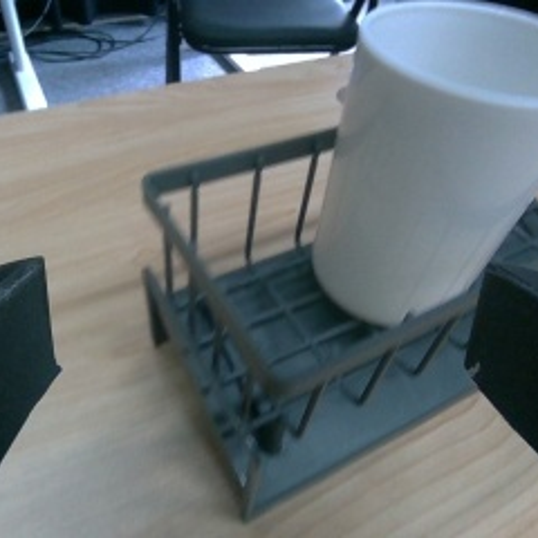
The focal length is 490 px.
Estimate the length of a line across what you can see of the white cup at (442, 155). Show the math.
True size ≈ 7.0 cm
Edges: (348, 88), (521, 212)
Apparent size = √((521 − 348)² + (212 − 88)²) = 213 px
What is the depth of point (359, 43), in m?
0.148
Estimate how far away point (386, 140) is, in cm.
14.6
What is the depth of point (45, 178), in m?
0.333
